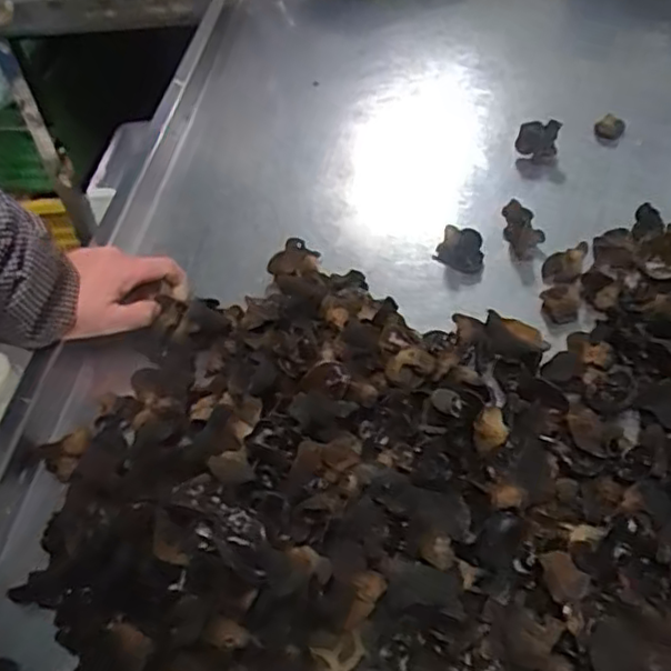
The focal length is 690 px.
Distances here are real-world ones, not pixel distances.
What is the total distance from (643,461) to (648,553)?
0.213ft

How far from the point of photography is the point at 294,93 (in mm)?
1390

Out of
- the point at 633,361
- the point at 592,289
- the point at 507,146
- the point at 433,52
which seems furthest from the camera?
the point at 433,52

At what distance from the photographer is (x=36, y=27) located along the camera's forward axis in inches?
49.69

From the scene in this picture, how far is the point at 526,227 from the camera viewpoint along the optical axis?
2.179 feet

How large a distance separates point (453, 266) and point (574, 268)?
0.354ft

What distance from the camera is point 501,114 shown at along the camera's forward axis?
85.6 cm

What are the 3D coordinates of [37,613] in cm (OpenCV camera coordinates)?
(-19.8, 18.5, 45.6)

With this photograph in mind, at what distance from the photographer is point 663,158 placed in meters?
0.78

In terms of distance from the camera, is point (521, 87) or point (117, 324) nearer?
point (117, 324)

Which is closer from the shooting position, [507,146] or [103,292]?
[103,292]

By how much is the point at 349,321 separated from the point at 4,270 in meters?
0.26

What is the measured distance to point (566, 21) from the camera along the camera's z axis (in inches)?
43.20

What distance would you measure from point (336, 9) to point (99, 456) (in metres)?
1.12

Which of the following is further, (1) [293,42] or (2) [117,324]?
(1) [293,42]

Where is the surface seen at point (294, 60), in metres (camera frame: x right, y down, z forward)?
(-0.081, -0.552, 1.379)

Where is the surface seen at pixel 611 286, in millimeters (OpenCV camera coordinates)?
(241, -43, 598)

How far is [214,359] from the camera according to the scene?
0.57m

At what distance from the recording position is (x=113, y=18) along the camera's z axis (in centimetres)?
126.7

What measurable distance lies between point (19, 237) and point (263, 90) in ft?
3.30

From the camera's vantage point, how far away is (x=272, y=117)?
4.644 feet

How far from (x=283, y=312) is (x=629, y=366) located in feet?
0.91

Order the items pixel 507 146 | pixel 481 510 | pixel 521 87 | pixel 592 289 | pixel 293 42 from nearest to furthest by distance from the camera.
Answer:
pixel 481 510, pixel 592 289, pixel 507 146, pixel 521 87, pixel 293 42
